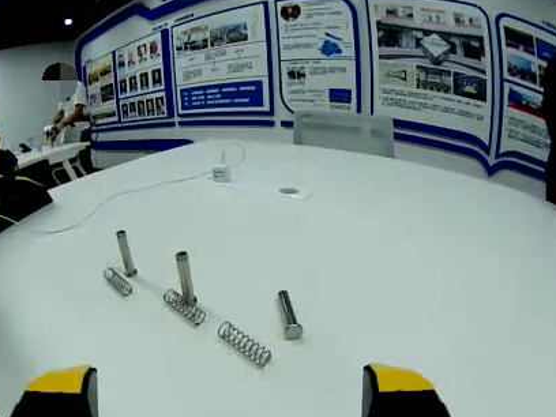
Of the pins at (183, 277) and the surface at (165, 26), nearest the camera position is the pins at (183, 277).
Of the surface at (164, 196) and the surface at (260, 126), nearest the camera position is the surface at (164, 196).
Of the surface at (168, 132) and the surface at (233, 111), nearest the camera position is the surface at (233, 111).
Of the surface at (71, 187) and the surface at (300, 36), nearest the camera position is the surface at (71, 187).
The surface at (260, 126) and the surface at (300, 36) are 0.90 m apart.
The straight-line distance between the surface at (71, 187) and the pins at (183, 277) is 0.69 m.
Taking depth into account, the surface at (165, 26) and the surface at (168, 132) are 1.28 m apart.
